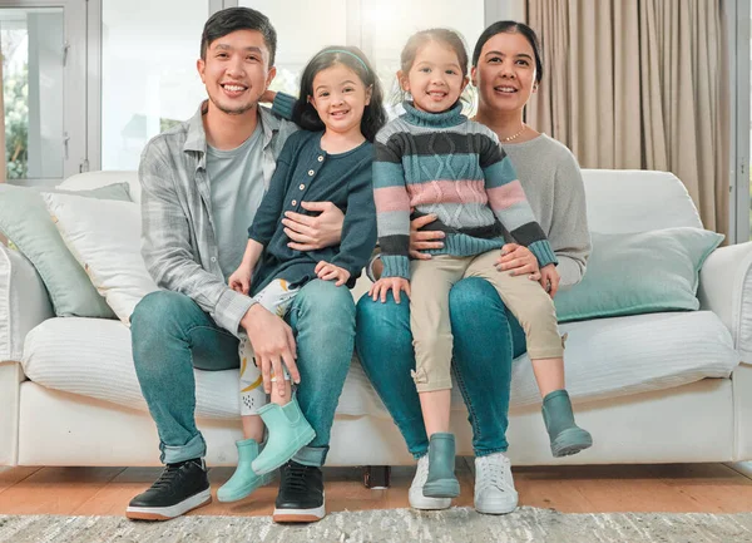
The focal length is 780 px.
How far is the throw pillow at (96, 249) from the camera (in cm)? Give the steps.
Edge pixels: (43, 195), (129, 324)
Real size ≈ 38.1 cm
Size in pixels = √((129 - 43)² + (324 - 195)²) = 155 px
Depth = focal length · real size / size in pixels = 780 · 38.1 / 155 = 191.7 cm
